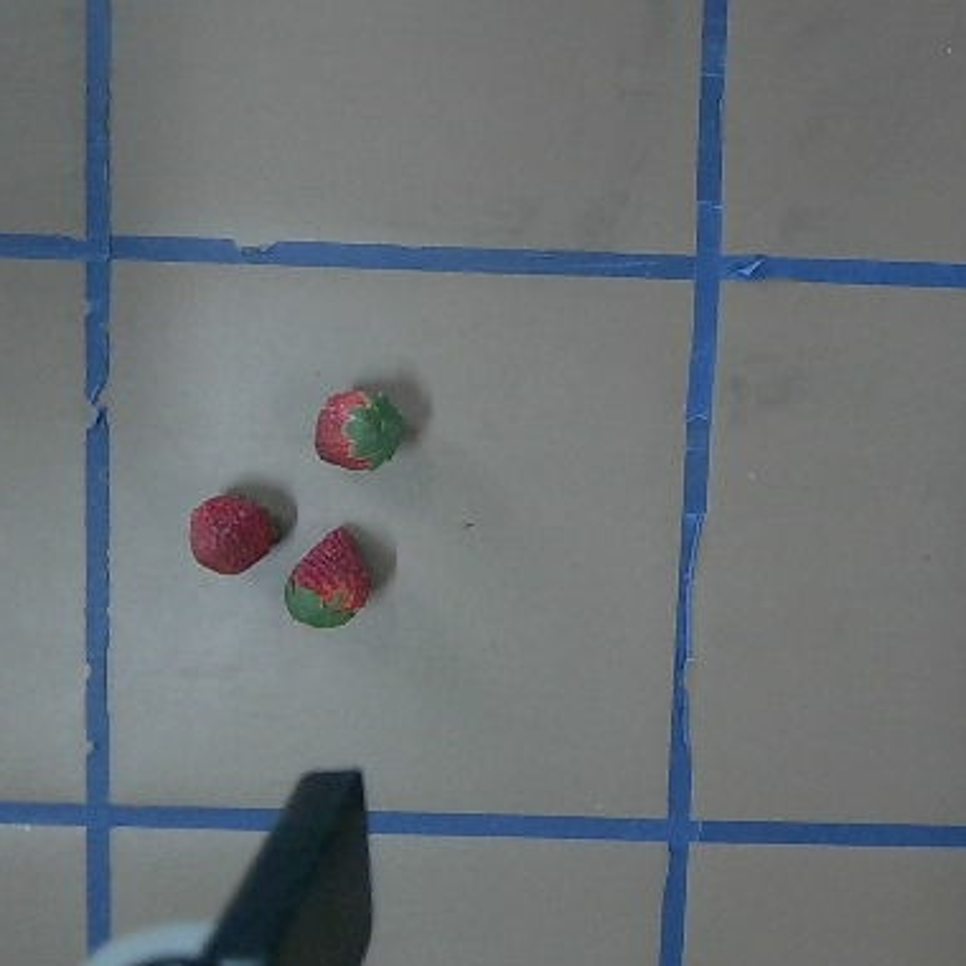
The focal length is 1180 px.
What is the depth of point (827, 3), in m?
0.464
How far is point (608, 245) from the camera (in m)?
0.472
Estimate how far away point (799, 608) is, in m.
0.488
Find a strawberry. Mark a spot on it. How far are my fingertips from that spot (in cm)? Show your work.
Where the fingertips would meet: at (718, 792), depth ~ 16.0 cm
Strawberry: at (329, 585), depth ~ 45.2 cm
Ahead = object depth - fingertip depth = 45.2 - 16.0 = 29.2 cm
Right of the fingertips ~ -12.7 cm
Down from the fingertips ~ 2.6 cm
Total distance = sqrt(ahead**2 + right**2 + down**2) = sqrt(29.2**2 + (-12.7)**2 + 2.6**2) = 31.9 cm
